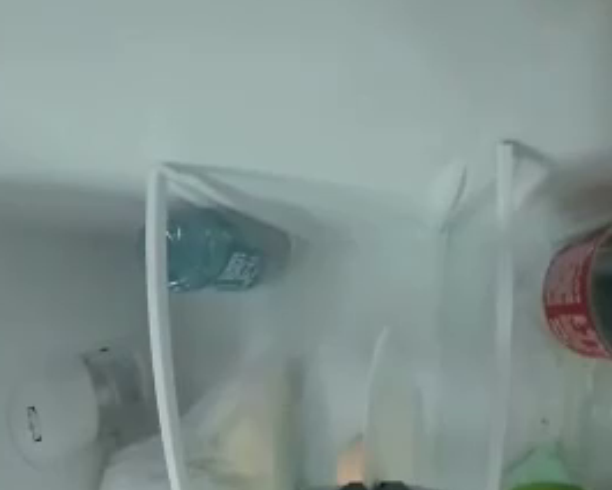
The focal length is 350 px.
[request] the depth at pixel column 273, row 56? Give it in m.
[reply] 0.122
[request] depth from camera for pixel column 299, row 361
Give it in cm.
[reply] 46.0
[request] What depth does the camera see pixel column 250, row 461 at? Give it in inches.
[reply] 14.2
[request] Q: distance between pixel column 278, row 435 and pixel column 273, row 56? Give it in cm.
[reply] 39.7
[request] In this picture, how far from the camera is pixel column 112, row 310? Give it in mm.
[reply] 415
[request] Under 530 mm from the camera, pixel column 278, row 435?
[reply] yes
